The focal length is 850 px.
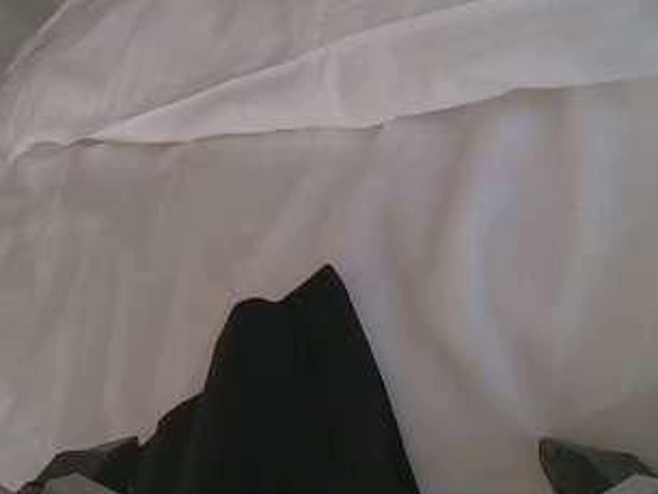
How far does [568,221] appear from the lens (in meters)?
0.218

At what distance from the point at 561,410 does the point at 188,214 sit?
0.858ft

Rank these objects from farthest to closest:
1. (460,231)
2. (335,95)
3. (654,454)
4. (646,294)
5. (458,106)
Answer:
(335,95), (458,106), (460,231), (646,294), (654,454)

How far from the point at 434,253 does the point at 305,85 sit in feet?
0.413

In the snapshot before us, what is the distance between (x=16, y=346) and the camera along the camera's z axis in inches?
20.75

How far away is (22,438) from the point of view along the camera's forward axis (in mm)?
413

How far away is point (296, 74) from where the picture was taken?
1.166 feet

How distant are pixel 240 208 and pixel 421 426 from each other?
0.181m

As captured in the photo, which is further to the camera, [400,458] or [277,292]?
[277,292]

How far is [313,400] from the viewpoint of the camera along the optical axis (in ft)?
0.815

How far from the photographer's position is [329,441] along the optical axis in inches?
9.24

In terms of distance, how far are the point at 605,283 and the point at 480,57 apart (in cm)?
8.9

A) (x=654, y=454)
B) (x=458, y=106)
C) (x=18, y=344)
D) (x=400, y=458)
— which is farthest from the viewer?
(x=18, y=344)

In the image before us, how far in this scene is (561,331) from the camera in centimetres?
20.0

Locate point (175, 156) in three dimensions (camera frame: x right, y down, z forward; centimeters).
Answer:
(-9.0, -5.3, 49.7)

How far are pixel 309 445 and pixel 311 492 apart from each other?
0.051ft

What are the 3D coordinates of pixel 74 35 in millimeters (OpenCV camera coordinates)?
(-247, -205, 813)

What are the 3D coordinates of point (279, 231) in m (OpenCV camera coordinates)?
(-0.020, -0.006, 0.333)

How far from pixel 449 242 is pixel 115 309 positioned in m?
0.213

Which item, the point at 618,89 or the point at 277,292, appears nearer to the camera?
the point at 618,89

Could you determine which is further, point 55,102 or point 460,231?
point 55,102

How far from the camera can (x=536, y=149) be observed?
0.802ft

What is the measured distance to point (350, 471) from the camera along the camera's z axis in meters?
0.219
